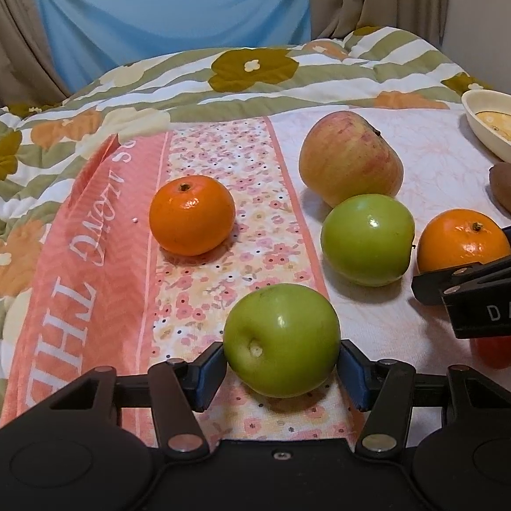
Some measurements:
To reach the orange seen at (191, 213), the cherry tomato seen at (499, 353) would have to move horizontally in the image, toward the left.
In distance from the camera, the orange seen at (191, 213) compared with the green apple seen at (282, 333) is farther.
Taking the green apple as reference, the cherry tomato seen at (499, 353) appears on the right side in the photo.
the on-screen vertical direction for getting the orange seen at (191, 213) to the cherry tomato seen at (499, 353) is down
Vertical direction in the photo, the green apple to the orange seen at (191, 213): up.
